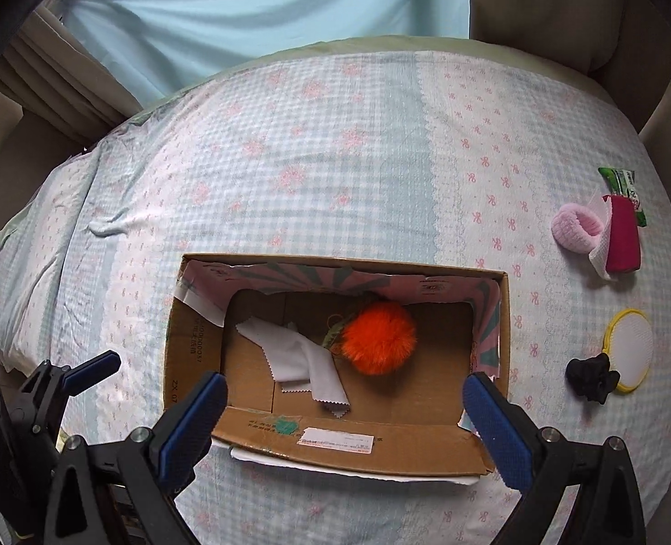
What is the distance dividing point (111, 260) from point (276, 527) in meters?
0.591

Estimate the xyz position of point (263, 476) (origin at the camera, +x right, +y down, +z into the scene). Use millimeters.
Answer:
(-94, 255, 275)

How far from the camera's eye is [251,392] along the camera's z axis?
31.0 centimetres

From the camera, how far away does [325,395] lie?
27.4 centimetres

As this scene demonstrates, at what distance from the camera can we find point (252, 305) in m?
0.337

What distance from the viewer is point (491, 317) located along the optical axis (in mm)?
213

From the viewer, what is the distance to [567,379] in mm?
227

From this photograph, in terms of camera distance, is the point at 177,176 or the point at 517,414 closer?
the point at 517,414

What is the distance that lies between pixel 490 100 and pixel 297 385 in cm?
53.1

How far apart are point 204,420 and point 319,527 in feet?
0.987

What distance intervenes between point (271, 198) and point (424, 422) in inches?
13.85

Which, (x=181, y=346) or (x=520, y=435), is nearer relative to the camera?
(x=520, y=435)

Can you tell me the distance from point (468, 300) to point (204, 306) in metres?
0.292

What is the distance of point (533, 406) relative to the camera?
23.1 centimetres

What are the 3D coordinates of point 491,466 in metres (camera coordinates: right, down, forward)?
(0.124, 0.151, 0.154)

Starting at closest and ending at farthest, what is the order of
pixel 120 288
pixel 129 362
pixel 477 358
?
pixel 477 358
pixel 129 362
pixel 120 288

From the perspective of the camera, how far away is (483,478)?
21.8 centimetres

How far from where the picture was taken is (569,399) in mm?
218

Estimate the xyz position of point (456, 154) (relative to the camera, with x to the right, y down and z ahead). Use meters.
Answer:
(0.168, -0.169, 0.342)

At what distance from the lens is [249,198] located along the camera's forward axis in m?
0.397

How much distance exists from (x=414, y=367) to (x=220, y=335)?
0.235 m

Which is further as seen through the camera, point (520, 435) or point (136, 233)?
point (136, 233)

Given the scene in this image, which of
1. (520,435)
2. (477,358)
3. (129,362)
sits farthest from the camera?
(129,362)
